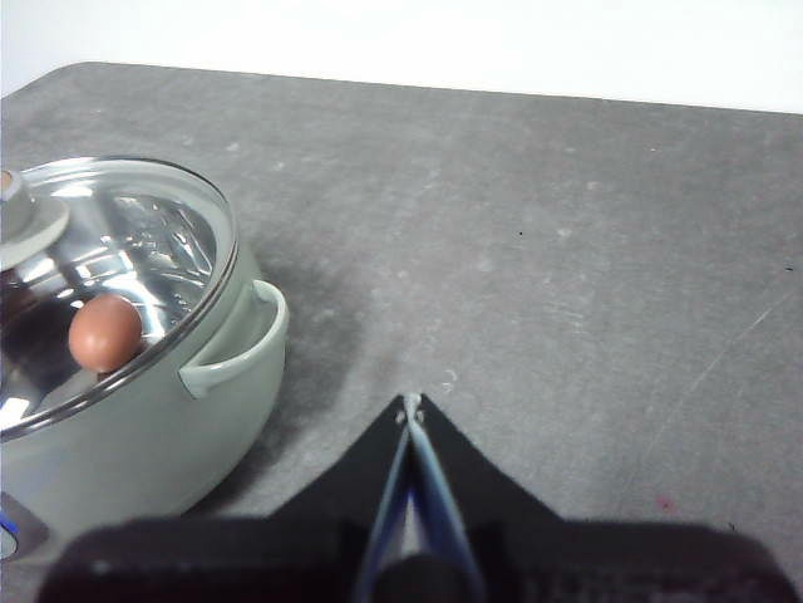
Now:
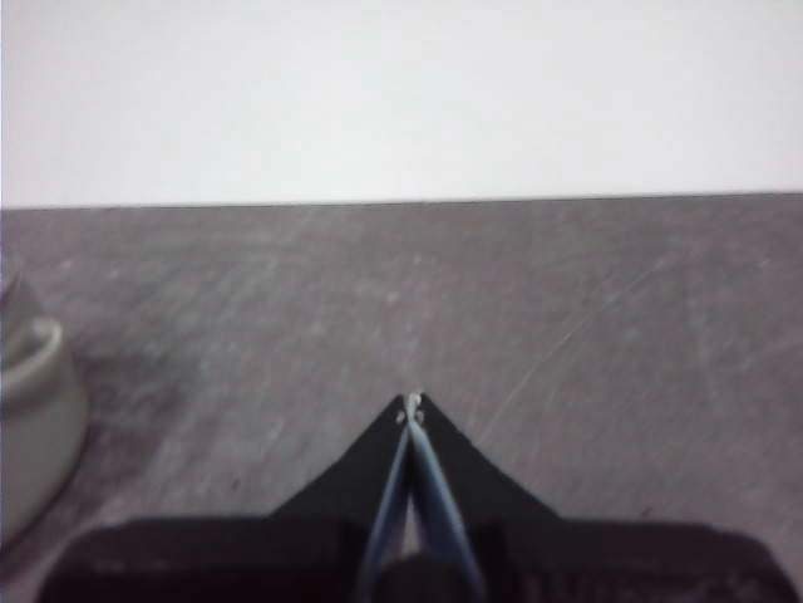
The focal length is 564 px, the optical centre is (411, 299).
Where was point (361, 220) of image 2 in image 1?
[528, 120]
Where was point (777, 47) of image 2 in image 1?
out of view
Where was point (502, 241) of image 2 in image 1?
[694, 169]
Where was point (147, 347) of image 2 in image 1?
[321, 262]
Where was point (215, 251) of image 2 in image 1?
[375, 148]
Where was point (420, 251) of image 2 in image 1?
[596, 173]
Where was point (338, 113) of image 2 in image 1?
out of view
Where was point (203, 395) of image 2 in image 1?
[379, 328]
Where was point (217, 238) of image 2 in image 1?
[376, 130]
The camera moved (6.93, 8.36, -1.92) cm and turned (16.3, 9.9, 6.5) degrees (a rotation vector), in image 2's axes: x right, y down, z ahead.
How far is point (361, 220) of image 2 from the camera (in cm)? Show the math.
Match in image 1: (528, 120)
Lens distortion: small
With the camera's turn undone = (528, 120) rotated by (-16.3, -9.9, -6.5) degrees = (415, 282)
Parallax in y = 282 - 220 = 62 px
Pixels from centre = 282 - 299 = -17 px
Depth = (focal length · move down - pixels from centre · move ahead) / parallax = (564 · 8.36 - (-17) · (-1.92)) / 62 = (4715.04 - 32.64) / 62 = 4682.4 / 62 = 75.5 cm
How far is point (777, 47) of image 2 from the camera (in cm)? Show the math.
Match in image 1: out of view, so can't triangulate
Depth by eye ≈ 65.6 cm
